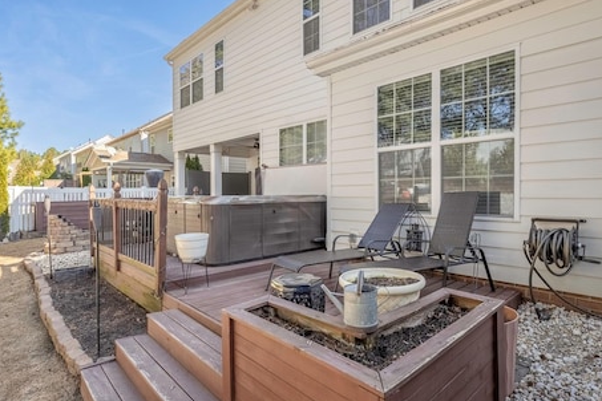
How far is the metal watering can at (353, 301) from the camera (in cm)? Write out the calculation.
Opposite edges: (321, 285), (377, 325)
True size ≈ 31.3 cm
Apparent size = √((377 - 321)² + (325 - 285)²) = 69 px
Focal length ≈ 350 px
Distance = focal length × true size / apparent size = 350 × 31.3 / 69 = 158.8 cm
